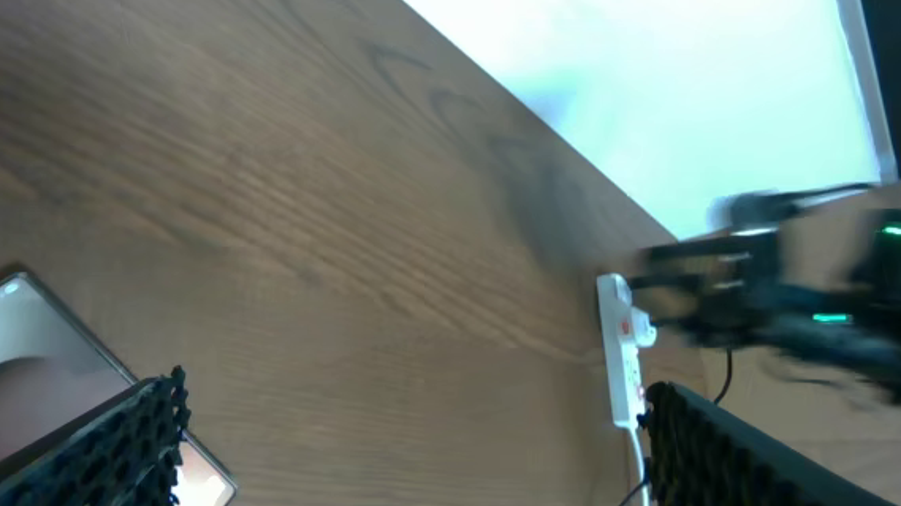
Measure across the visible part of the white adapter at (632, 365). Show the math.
Physical span ~ 18.9 cm
Edges: (622, 277), (639, 415)
Span in the image = sqrt((639 - 622)**2 + (415 - 277)**2) = 139 px
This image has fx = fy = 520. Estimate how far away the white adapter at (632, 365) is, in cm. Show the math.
Distance = focal length * physical span / span in the image = 520 * 18.9 / 139 = 70.7 cm
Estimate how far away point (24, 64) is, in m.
0.278
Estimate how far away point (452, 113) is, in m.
0.586
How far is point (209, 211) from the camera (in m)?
0.335
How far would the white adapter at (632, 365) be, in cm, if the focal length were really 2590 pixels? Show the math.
Distance = focal length * physical span / span in the image = 2590 * 18.9 / 139 = 352.2 cm
